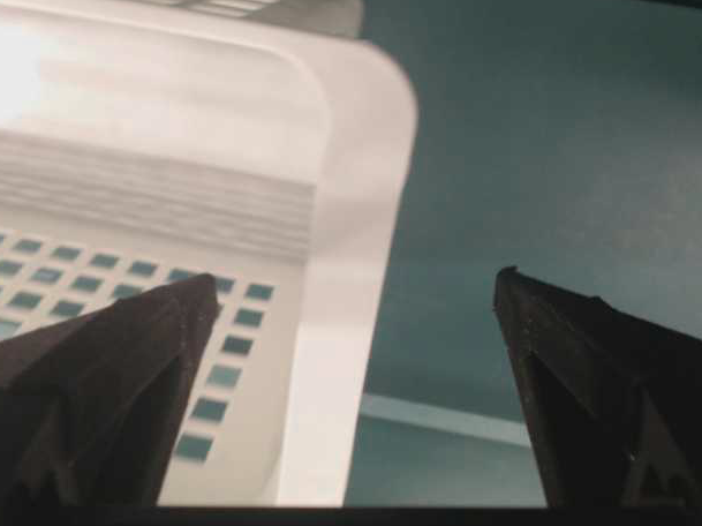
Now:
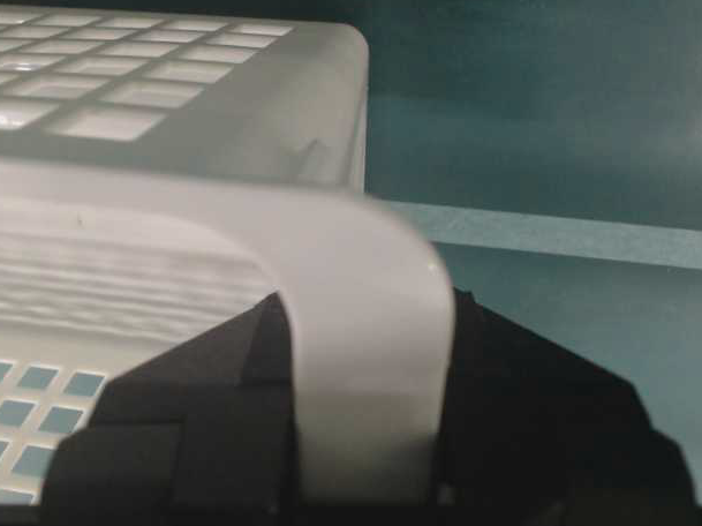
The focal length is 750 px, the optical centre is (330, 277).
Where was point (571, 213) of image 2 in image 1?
[435, 403]
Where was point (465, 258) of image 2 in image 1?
[370, 423]
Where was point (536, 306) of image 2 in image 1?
[414, 453]
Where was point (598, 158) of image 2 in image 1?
[451, 375]
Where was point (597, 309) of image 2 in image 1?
[452, 458]
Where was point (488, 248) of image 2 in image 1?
[385, 418]
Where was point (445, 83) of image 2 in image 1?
hidden
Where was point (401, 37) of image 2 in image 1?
hidden
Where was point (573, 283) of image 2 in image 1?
[437, 441]
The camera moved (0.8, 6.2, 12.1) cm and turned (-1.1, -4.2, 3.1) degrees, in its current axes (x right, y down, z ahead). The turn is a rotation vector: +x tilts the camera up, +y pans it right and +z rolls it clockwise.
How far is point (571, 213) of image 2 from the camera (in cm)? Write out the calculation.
Match in image 1: (435, 403)
Lens distortion: small
With the camera's turn undone = (435, 403) rotated by (1.1, 4.2, -3.1) degrees = (498, 382)
Shift in y = 382 - 213 = 169 px
Pixels from centre = 382 - 277 = 105 px
Depth = (focal length · move down - pixels from centre · move ahead) / shift = (750 · 6.2 - 105 · 12.1) / 169 = (4650 - 1270.5) / 169 = 3379.5 / 169 = 20.0 cm
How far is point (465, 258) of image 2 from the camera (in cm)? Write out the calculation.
Match in image 1: (370, 423)
Lens distortion: small
With the camera's turn undone = (370, 423) rotated by (1.1, 4.2, -3.1) degrees = (433, 405)
Shift in y = 405 - 258 = 147 px
Pixels from centre = 405 - 277 = 128 px
Depth = (focal length · move down - pixels from centre · move ahead) / shift = (750 · 6.2 - 128 · 12.1) / 147 = (4650 - 1548.8) / 147 = 3101.2 / 147 = 21.1 cm
